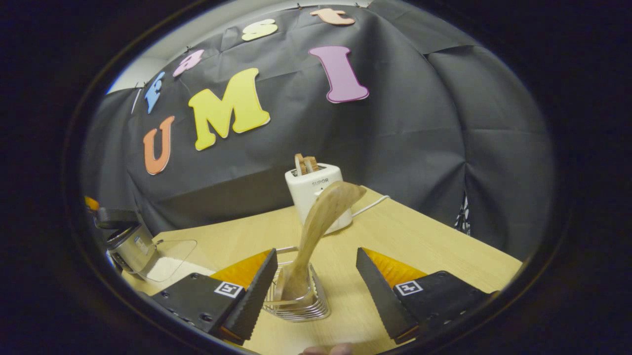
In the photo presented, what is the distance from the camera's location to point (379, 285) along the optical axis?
8.4 cm

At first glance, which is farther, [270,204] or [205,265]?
[270,204]

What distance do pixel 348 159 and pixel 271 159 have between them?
0.890ft

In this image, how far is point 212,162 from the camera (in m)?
0.539

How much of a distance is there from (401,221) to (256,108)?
1.962 ft

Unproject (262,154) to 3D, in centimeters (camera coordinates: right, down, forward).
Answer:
(-17.5, -14.8, 53.1)

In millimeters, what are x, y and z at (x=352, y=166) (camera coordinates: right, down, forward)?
(142, -107, 572)

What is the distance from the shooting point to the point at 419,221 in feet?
1.075

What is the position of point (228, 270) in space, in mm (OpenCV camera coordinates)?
(-63, 66, 95)

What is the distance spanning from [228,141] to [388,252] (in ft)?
2.048

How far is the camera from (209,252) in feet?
1.270

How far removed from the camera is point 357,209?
467 millimetres

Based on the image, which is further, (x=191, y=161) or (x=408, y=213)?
(x=191, y=161)

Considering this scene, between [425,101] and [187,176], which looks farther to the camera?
[187,176]

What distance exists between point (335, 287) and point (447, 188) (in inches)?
22.19

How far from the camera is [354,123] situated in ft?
1.613

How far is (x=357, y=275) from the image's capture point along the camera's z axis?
0.234m

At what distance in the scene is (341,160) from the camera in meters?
0.558

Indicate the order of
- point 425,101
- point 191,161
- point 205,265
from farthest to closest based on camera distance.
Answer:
point 191,161 > point 425,101 > point 205,265

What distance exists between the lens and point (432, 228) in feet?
0.936

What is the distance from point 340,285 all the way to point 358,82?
0.636 meters

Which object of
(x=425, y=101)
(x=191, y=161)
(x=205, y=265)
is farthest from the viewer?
(x=191, y=161)

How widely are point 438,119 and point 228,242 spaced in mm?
874
